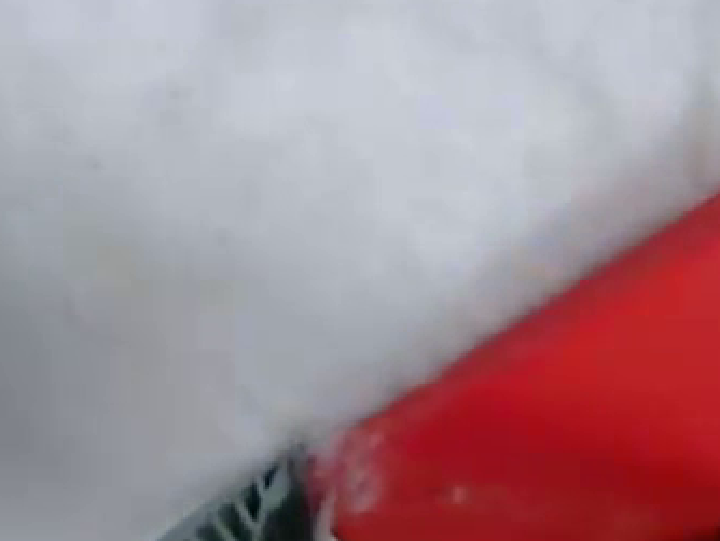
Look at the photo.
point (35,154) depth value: 10.2 cm
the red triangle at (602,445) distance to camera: 10.5 cm
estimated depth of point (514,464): 10.7 cm
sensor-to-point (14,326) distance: 11.0 cm
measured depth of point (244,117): 9.9 cm
